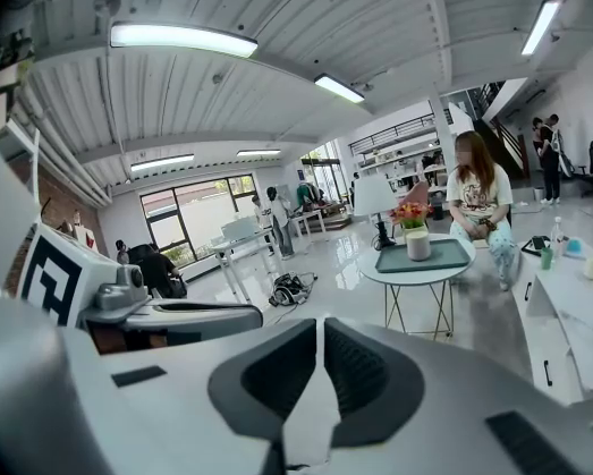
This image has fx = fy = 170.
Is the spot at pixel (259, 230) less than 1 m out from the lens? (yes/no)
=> no
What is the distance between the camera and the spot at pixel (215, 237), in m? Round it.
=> about 4.7 m
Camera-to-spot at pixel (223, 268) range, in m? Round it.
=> about 2.5 m
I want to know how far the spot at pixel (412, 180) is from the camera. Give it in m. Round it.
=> about 3.0 m
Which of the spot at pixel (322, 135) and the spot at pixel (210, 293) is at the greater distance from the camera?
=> the spot at pixel (322, 135)
